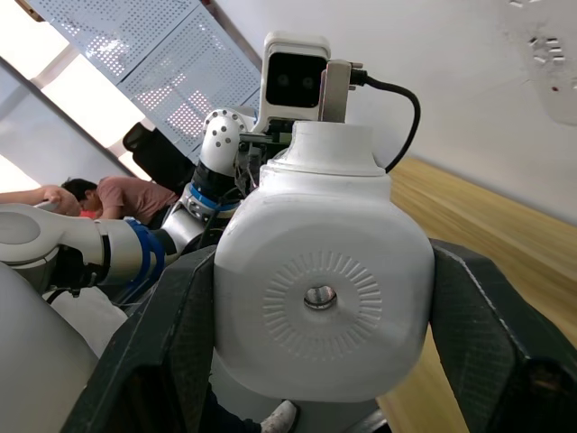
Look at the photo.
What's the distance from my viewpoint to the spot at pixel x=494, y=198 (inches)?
18.2 inches
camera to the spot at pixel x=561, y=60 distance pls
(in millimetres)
212 millimetres
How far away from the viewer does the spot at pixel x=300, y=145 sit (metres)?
0.095 metres
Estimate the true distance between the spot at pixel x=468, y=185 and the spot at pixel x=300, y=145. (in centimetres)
49.5 centimetres
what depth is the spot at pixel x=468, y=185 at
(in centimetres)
51.5 centimetres
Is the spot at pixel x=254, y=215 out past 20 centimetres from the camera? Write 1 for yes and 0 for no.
0
